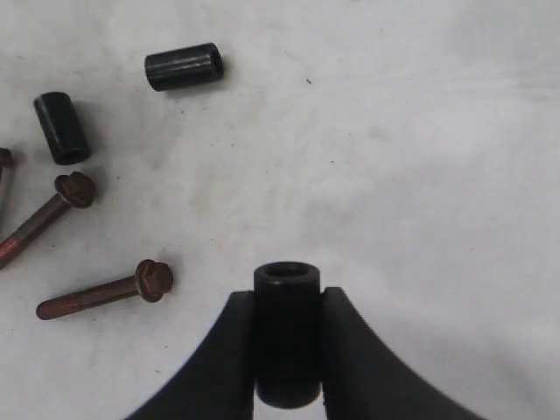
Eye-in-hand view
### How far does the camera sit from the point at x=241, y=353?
8.5 centimetres

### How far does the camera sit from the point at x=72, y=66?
22.6 centimetres

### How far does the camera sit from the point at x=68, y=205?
21.6 centimetres

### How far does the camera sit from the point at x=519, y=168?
18.2 centimetres

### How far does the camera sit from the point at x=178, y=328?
20.6 centimetres

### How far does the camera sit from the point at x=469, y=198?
18.5 centimetres

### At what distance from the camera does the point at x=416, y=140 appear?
19.1 centimetres

